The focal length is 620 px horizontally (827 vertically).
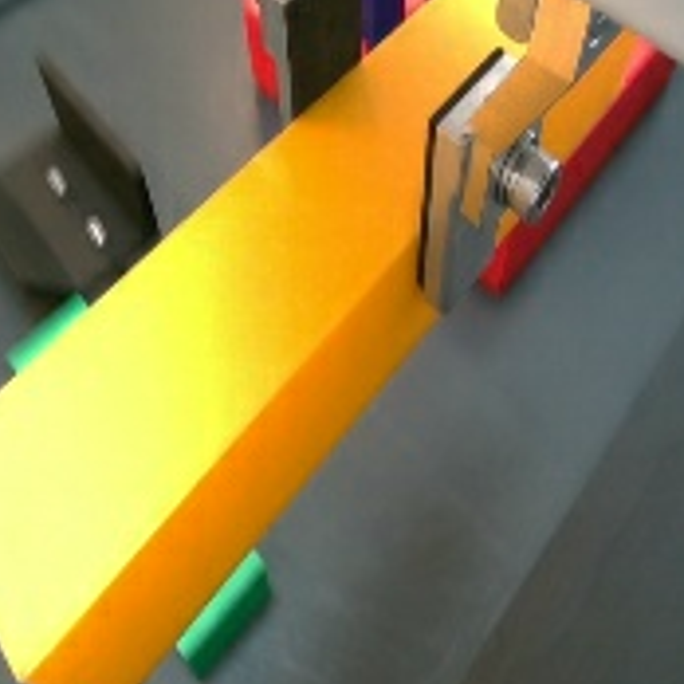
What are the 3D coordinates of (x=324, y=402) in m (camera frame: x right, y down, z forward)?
(-0.004, 0.011, 0.142)

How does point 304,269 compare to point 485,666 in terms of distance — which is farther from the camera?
point 485,666

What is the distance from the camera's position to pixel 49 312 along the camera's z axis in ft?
1.285

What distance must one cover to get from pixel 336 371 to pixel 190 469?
1.48 inches

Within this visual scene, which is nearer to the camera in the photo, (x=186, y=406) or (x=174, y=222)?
(x=186, y=406)

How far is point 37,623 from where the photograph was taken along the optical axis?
10.5 centimetres

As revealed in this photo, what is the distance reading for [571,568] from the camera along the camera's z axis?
0.287 meters

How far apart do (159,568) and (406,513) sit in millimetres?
224

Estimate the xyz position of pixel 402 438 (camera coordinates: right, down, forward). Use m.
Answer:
(0.035, 0.041, 0.347)

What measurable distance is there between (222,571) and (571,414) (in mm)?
270

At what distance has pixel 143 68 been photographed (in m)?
0.501

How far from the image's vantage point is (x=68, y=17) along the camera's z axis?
1.752 ft

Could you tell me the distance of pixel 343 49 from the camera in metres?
0.162

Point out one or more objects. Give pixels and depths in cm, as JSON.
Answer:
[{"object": "bar", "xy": [198, 402], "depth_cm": 12.4}]

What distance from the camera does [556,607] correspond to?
276 millimetres

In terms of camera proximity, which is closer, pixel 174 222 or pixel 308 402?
pixel 308 402

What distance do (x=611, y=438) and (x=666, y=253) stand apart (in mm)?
120

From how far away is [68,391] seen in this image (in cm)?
12.4
